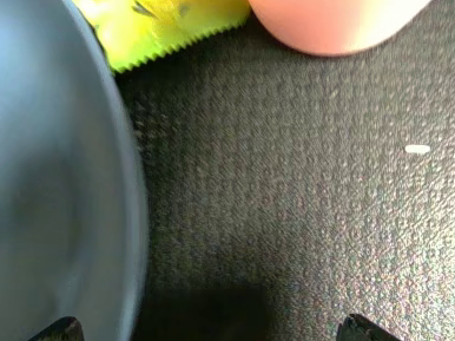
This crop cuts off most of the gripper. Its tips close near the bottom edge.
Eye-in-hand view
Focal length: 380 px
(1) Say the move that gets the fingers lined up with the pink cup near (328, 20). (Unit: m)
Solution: right 0.031 m, then up 0.070 m
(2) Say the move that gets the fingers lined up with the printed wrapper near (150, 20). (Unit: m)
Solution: left 0.016 m, then up 0.070 m
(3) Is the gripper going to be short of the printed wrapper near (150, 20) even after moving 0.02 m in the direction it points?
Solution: yes
